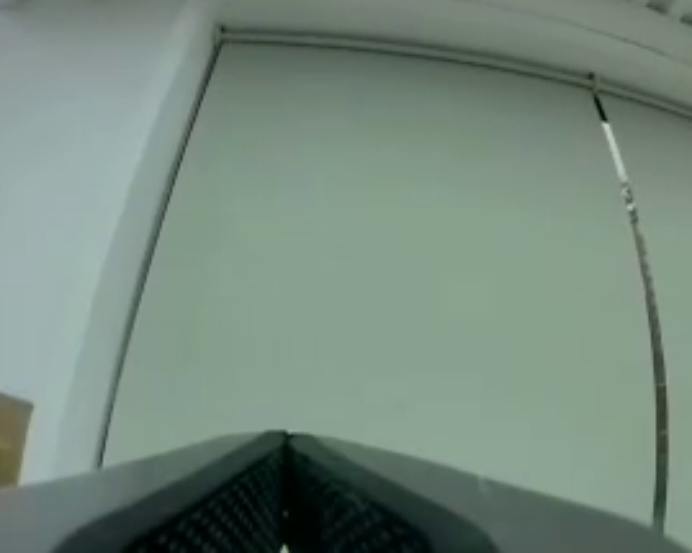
The estimated depth of the surface at (186, 253) from the camera is 3.7 ft.
The depth at the surface at (330, 196) is 4.0 ft.
Of the surface at (487, 109) and the surface at (194, 29), the one nearer the lens is the surface at (194, 29).
When the surface at (289, 73) and the surface at (577, 335) are compared by distance to the camera, the closer is the surface at (577, 335).
